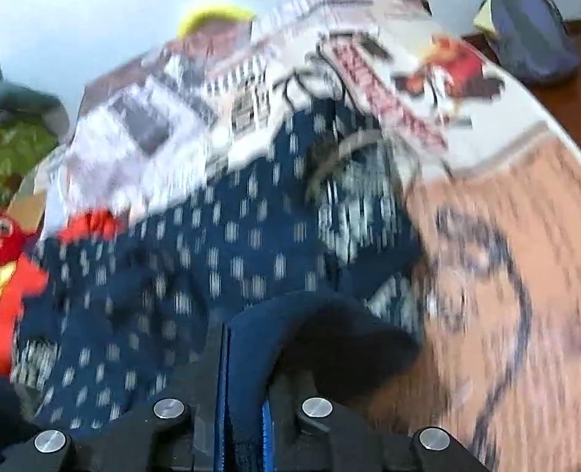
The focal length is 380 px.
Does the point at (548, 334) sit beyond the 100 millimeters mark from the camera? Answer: yes
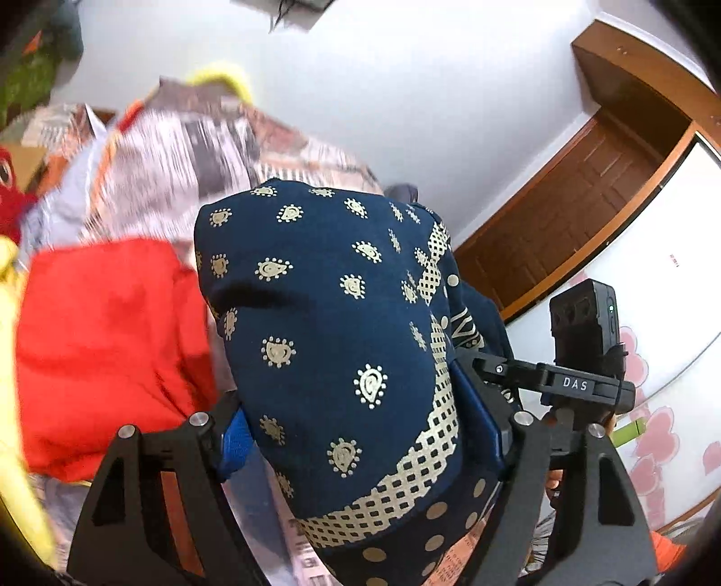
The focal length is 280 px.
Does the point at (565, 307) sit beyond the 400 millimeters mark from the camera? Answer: no
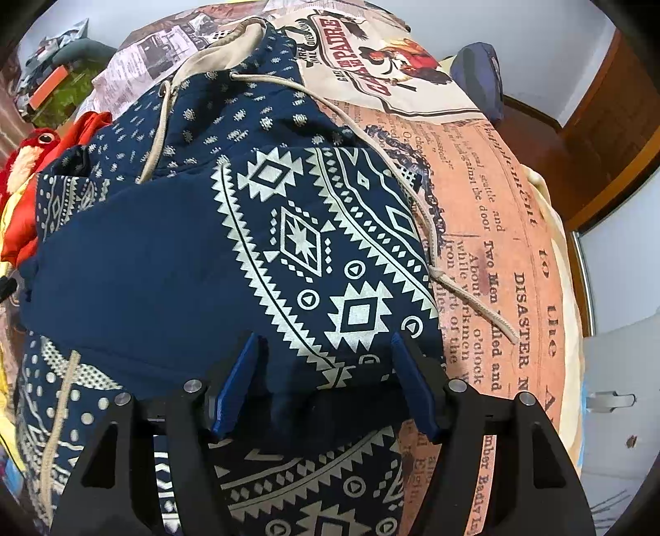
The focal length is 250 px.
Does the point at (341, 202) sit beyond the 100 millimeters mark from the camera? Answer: yes
